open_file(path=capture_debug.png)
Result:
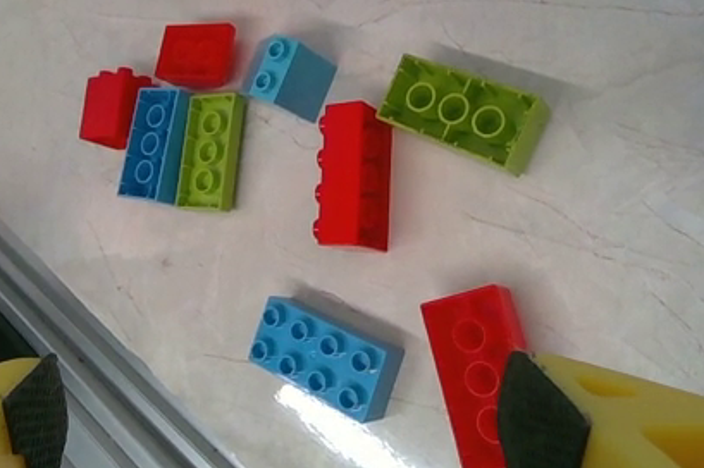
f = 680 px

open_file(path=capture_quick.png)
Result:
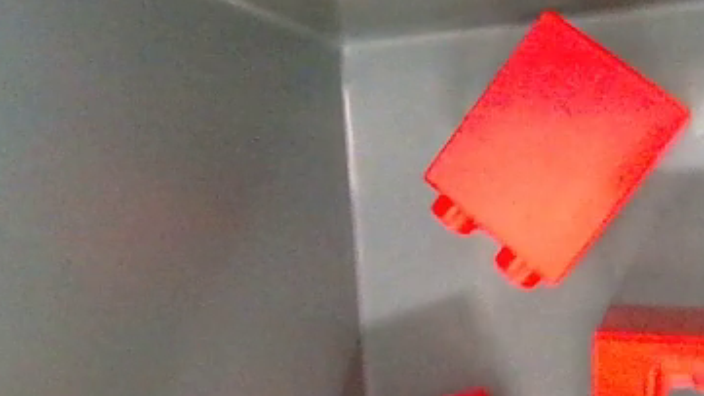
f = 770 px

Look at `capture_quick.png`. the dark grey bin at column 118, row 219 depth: 103 millimetres
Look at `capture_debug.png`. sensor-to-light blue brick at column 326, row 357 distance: 286 millimetres
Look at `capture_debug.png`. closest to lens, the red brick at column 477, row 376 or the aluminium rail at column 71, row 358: the red brick
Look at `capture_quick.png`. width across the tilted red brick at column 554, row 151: 32 millimetres
